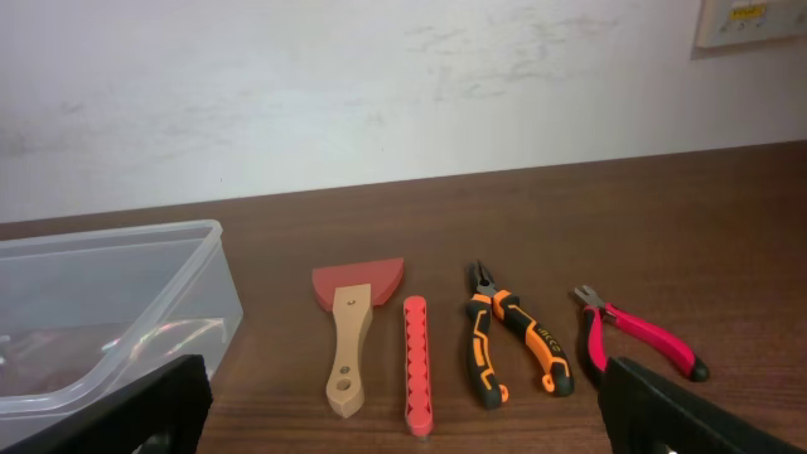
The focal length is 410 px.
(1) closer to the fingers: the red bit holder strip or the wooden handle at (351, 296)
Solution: the red bit holder strip
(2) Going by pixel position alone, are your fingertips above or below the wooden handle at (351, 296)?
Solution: below
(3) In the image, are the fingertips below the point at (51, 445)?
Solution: no
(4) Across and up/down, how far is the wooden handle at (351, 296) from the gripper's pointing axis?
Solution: left 4.6 cm; down 14.3 cm
